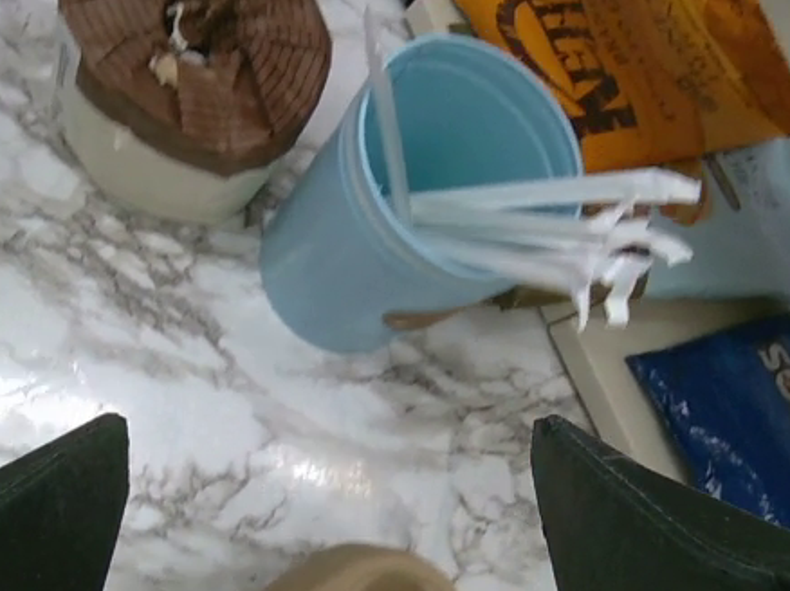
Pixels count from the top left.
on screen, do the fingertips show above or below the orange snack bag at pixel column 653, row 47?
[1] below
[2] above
1

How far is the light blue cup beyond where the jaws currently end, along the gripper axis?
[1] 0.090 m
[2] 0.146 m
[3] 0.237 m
2

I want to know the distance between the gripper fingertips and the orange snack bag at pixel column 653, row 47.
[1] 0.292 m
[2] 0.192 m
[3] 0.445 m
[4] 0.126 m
3

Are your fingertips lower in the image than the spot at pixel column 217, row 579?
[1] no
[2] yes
1

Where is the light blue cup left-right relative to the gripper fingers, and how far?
Right: 0.003 m

